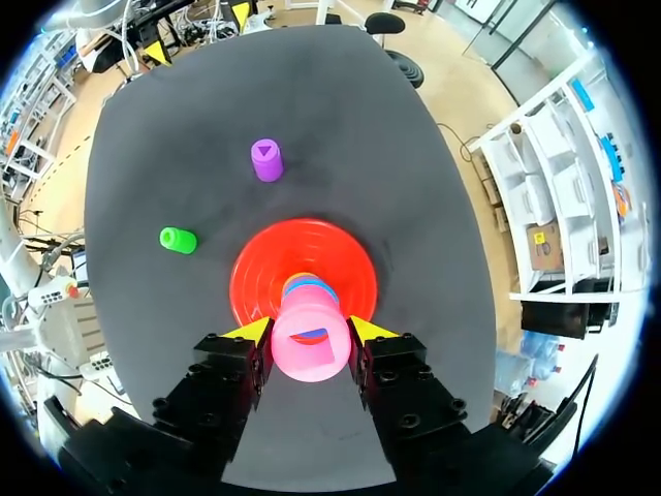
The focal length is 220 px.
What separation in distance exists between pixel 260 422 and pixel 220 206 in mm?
309

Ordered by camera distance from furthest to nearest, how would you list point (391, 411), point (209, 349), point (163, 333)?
point (163, 333)
point (209, 349)
point (391, 411)

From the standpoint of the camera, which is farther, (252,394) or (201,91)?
(201,91)

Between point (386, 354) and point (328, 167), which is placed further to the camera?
point (328, 167)

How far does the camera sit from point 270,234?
0.780 feet

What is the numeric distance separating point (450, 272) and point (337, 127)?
26.5 centimetres

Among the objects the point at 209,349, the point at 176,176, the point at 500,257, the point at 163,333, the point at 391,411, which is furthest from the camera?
the point at 500,257

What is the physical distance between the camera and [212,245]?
0.252 m

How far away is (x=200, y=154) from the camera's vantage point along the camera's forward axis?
264mm

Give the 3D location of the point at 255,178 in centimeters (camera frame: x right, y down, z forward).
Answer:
(-8.1, -8.2, 26.6)

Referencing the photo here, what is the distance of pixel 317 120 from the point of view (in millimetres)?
282

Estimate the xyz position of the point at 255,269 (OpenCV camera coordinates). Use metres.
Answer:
(-0.068, 0.030, 0.231)

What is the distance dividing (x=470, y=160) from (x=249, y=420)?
1.719 metres

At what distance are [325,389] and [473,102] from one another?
7.276ft

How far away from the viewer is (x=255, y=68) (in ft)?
0.947

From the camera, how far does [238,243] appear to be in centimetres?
25.5

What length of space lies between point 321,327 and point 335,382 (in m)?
0.208

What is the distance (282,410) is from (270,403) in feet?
0.068

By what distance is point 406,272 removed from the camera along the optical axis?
26.7cm

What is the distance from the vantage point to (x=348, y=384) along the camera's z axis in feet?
0.796

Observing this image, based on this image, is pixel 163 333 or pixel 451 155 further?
pixel 451 155

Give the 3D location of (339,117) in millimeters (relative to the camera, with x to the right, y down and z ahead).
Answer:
(31, -184, 286)

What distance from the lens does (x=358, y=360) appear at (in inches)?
3.35
